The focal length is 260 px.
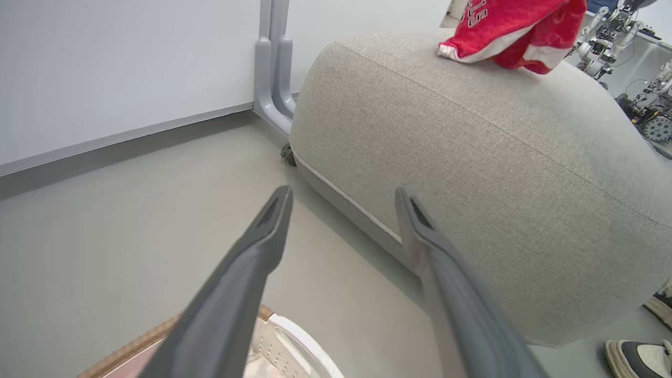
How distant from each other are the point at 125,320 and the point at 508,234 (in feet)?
1.671

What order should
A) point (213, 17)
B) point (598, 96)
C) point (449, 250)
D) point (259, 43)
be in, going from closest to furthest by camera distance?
point (449, 250), point (598, 96), point (213, 17), point (259, 43)

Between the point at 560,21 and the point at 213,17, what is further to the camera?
the point at 213,17

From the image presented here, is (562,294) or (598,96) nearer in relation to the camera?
(562,294)

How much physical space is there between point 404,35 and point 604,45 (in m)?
3.248

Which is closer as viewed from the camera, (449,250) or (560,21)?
(449,250)

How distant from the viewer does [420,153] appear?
1.095 feet

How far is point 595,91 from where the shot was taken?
41.9 centimetres

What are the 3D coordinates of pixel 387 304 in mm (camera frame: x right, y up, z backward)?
(89, -219, -451)

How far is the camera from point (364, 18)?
31.62 inches

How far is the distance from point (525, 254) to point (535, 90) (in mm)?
219

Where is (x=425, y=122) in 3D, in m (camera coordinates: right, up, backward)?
(0.112, 0.074, -0.327)

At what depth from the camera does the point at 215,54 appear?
52.5 centimetres

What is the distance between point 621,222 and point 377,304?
1.127 feet

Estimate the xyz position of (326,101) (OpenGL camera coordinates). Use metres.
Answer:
(-0.017, 0.124, -0.403)

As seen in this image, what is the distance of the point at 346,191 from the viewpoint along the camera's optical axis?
44.3cm

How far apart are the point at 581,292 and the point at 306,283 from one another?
37.0 cm

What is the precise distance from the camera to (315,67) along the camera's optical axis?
42.3 centimetres

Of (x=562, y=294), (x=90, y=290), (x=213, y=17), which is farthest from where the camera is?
(x=213, y=17)

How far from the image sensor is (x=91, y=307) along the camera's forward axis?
1.087ft

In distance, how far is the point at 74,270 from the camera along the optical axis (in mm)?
356

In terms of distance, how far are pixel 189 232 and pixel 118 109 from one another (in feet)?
0.840

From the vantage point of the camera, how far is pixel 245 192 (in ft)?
1.795
